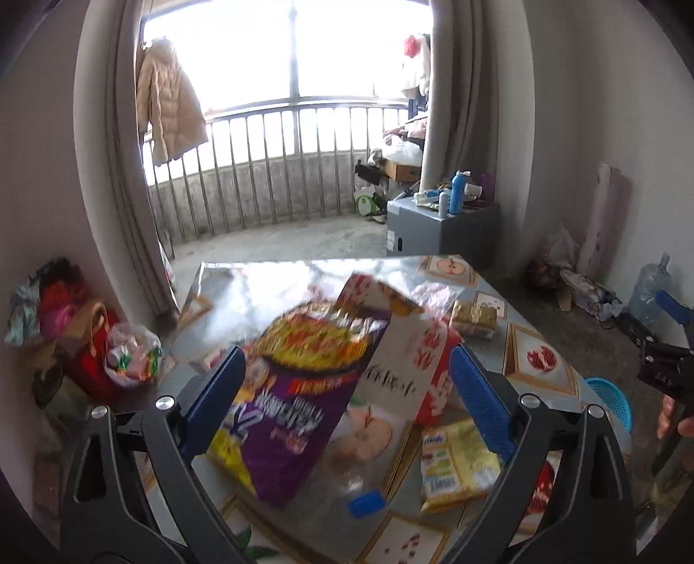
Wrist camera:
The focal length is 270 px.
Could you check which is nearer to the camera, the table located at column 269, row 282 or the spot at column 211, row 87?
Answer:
the table located at column 269, row 282
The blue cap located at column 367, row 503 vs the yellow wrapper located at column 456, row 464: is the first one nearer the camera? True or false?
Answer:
true
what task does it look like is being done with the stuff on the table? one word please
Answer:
tidying
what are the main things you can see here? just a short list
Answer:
table, snack bags, railing, jacket, curtains, gripper
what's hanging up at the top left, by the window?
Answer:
a tan puffy jacket
